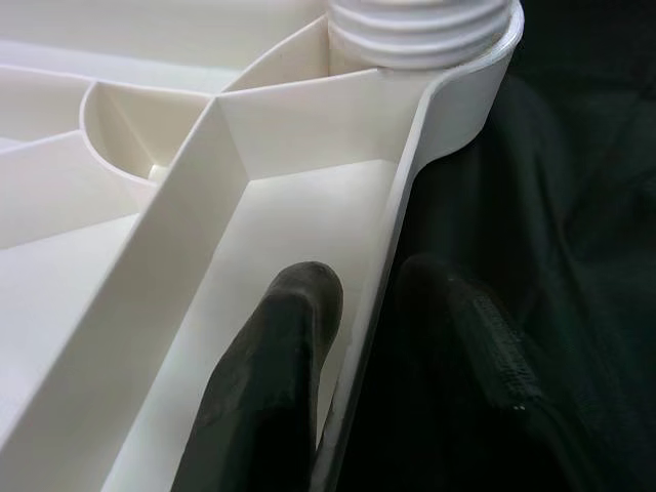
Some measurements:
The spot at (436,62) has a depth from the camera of 4.6 inches.
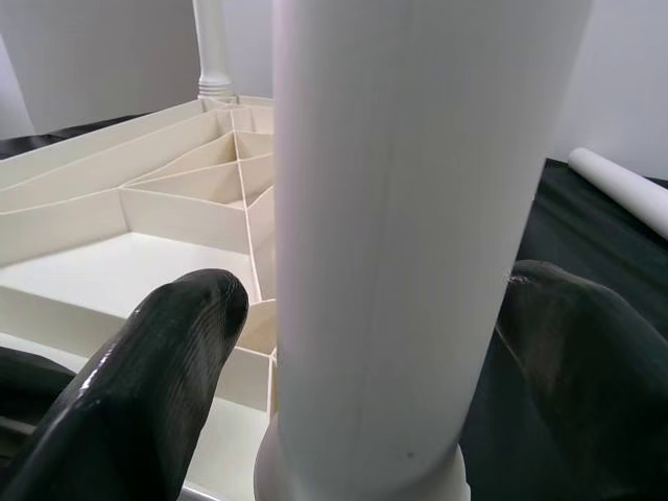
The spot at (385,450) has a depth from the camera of 2.6 inches.
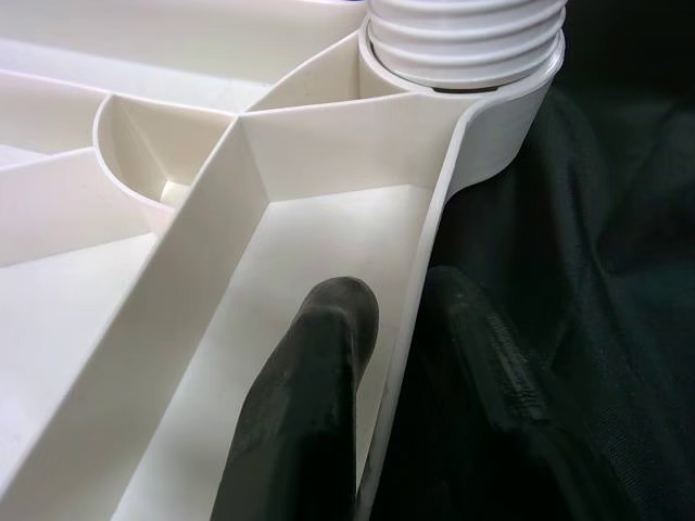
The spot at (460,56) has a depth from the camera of 4.5 inches.
